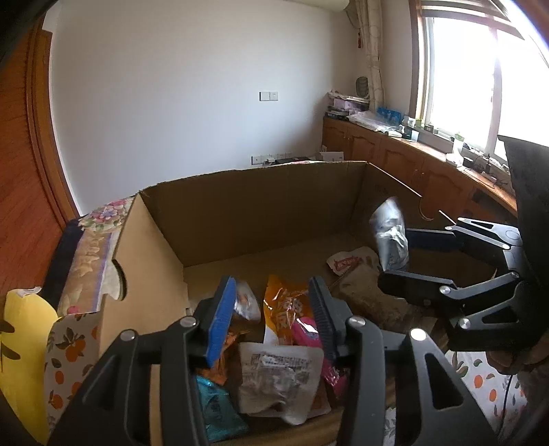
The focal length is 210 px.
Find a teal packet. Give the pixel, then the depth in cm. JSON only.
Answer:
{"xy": [216, 405], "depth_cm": 11.8}

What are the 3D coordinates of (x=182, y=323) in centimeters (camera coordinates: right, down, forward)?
(-3.7, 3.9, 7.3)

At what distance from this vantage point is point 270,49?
1309mm

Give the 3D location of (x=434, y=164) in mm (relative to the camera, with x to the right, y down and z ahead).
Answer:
(1000, -389, 980)

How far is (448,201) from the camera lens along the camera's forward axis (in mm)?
950

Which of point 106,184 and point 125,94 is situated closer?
point 125,94

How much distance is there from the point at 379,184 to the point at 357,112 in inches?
70.06

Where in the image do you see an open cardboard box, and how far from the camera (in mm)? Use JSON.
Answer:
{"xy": [257, 206], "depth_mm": 255}

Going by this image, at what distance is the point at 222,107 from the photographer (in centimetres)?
149.5

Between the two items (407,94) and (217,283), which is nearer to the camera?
(217,283)

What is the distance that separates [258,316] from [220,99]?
5.691ft

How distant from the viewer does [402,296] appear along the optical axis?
0.115m

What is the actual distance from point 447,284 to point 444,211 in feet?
4.368

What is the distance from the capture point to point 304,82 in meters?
1.600

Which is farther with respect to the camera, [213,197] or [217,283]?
[217,283]

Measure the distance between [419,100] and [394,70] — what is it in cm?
36.3

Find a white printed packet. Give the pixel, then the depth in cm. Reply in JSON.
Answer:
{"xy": [278, 377], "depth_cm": 12.8}

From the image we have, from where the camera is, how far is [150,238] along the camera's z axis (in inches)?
7.26

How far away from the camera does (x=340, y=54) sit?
149.6 centimetres

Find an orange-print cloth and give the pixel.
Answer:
(69, 343)

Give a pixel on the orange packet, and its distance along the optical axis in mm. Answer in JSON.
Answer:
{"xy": [283, 305], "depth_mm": 196}

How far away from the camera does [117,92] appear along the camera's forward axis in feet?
3.395
